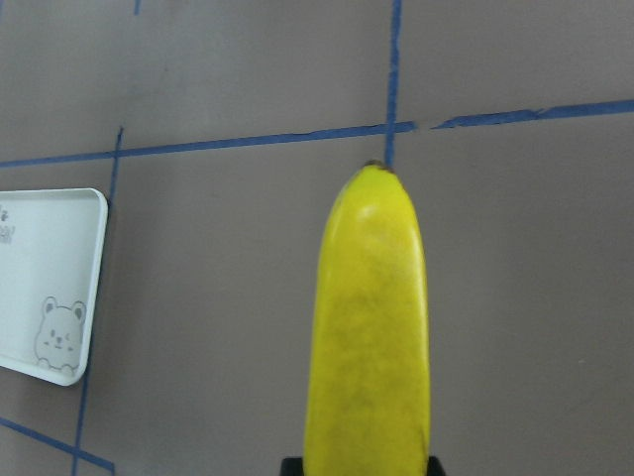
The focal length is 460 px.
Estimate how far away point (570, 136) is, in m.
0.369
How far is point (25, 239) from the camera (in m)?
0.714
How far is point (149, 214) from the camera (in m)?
0.591
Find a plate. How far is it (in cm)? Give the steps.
Location: (52, 228)
Endpoints: (53, 189), (53, 382)
Size in pixels = 382 - 189 = 193 px
Actual size: about 27.9 cm
Distance from the camera = focal length * actual size / size in pixels = 460 * 27.9 / 193 = 66.5 cm
